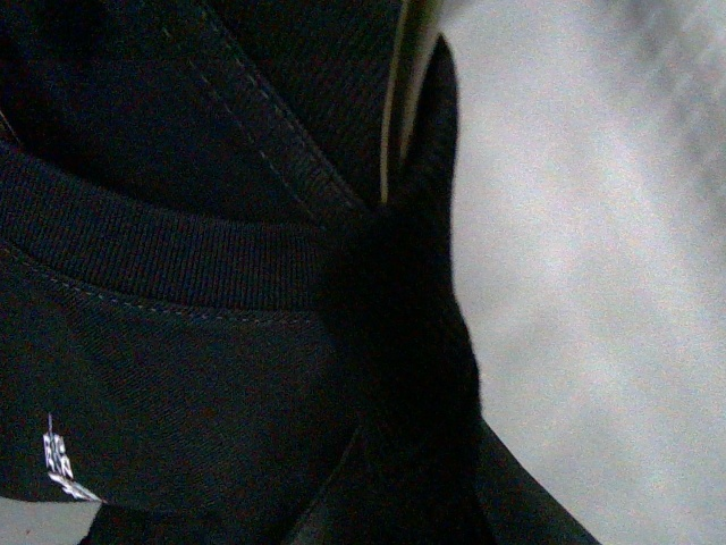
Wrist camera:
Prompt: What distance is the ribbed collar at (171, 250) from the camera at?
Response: The z-distance from the camera to the ribbed collar at (171, 250) is 92 millimetres.

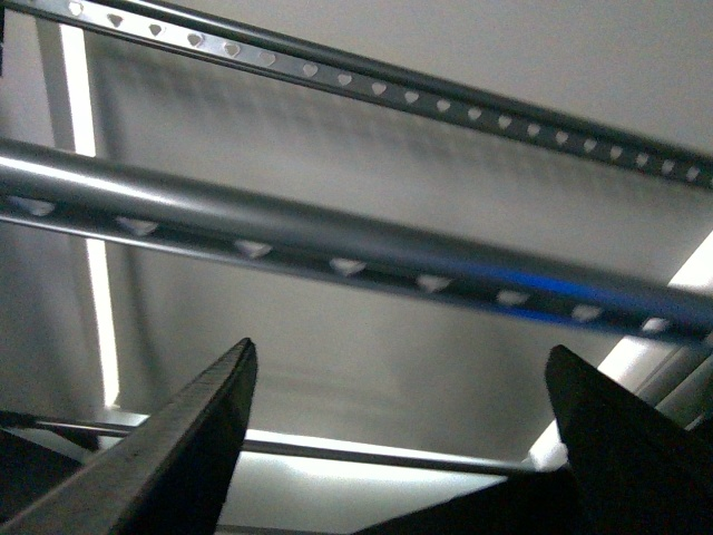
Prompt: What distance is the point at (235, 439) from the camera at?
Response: The z-distance from the camera to the point at (235, 439) is 87 millimetres.

